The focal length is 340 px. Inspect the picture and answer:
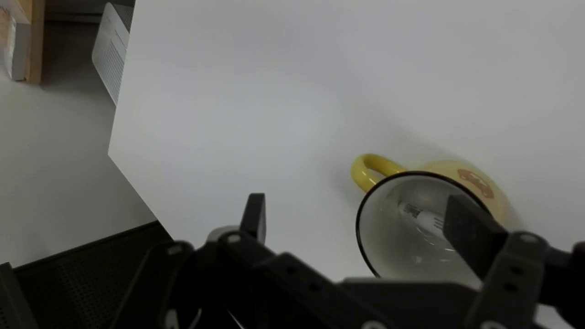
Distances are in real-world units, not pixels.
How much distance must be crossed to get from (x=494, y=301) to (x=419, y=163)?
0.243 metres

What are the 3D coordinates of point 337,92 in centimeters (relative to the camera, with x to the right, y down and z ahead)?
(4.4, -7.6, 34.5)

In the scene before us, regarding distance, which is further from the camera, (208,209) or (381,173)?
(208,209)

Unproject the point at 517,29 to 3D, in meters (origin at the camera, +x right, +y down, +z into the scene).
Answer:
(0.164, -0.100, 0.247)

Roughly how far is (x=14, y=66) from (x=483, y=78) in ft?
4.248

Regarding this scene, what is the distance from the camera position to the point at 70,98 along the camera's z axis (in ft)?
3.684

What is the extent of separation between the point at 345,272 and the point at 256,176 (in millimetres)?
163

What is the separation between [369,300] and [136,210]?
98.1 centimetres

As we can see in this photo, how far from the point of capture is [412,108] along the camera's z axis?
30.3cm

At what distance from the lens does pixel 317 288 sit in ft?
0.278

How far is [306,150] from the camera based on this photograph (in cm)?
38.2

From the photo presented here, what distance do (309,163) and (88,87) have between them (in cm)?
115.3

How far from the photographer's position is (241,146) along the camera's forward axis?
444 mm

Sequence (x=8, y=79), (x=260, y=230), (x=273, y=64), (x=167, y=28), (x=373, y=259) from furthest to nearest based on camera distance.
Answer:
(x=8, y=79)
(x=167, y=28)
(x=273, y=64)
(x=373, y=259)
(x=260, y=230)

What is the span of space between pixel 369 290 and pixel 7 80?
53.10 inches

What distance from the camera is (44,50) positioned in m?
1.224

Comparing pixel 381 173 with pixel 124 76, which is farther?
pixel 124 76

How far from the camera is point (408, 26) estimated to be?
292mm

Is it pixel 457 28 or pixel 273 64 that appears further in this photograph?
pixel 273 64

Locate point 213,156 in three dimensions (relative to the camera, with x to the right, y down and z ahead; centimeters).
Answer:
(-11.7, -1.5, 48.4)

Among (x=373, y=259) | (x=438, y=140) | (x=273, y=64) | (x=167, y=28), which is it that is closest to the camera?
(x=373, y=259)

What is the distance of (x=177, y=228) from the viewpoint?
0.579 m

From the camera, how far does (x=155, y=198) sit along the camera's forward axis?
0.606 m
